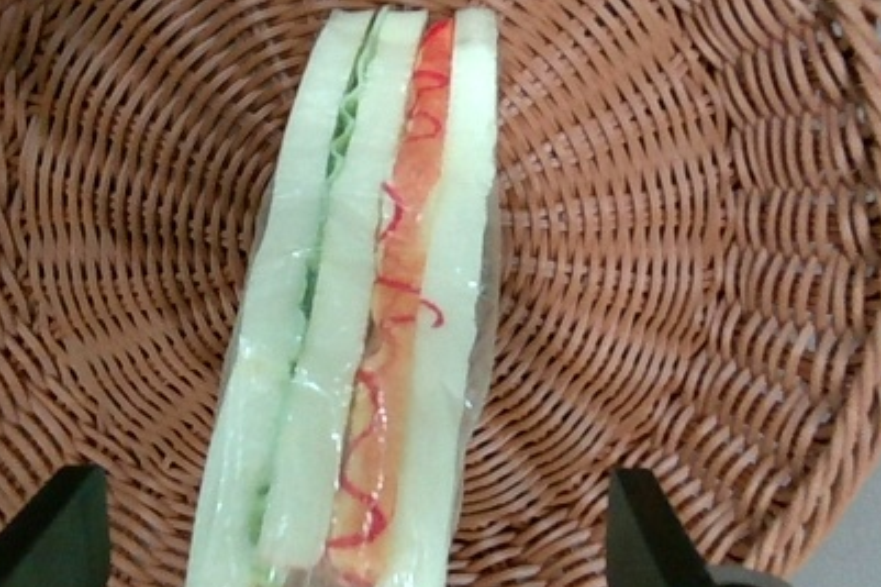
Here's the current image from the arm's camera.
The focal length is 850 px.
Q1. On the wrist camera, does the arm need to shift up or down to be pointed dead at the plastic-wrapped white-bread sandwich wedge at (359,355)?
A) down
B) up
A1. B)

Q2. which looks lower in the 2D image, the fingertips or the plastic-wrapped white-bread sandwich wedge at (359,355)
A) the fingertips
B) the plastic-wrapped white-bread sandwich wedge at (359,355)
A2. A)

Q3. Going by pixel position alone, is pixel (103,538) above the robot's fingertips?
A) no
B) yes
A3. A)

